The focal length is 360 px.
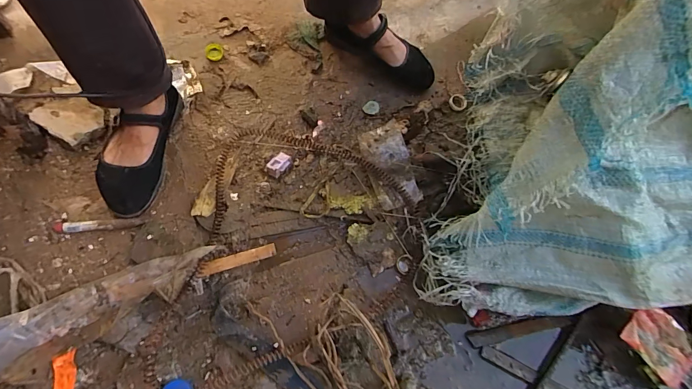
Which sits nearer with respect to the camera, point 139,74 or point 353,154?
point 139,74

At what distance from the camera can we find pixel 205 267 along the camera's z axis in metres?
0.498

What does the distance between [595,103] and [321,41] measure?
1.672 ft

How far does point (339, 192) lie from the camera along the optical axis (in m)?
0.592

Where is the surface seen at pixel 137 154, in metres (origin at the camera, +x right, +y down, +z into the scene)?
(-0.317, -0.062, 0.522)

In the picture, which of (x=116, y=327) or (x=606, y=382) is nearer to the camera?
(x=116, y=327)

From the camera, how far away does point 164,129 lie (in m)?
0.541

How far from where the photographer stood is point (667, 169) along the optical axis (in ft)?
1.788

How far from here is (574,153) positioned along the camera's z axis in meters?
0.383

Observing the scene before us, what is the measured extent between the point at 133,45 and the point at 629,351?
0.815 metres

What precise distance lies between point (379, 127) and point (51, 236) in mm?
549

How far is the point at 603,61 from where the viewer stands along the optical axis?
1.137 feet

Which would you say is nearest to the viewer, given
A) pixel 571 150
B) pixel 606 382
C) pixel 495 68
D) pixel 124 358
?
pixel 571 150

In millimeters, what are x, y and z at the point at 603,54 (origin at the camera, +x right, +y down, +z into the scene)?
(241, -132, 346)

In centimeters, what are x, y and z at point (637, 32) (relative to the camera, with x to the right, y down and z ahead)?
(25.7, -14.4, 32.7)

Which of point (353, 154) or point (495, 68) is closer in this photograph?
point (353, 154)

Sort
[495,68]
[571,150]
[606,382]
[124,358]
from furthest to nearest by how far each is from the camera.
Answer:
[495,68], [606,382], [124,358], [571,150]

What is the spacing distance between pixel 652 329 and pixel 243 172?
0.658 metres

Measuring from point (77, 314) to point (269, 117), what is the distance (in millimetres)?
410

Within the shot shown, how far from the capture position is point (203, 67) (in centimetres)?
66.1

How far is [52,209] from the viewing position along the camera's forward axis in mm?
511

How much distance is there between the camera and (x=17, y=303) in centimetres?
44.4

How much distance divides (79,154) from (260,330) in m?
0.412
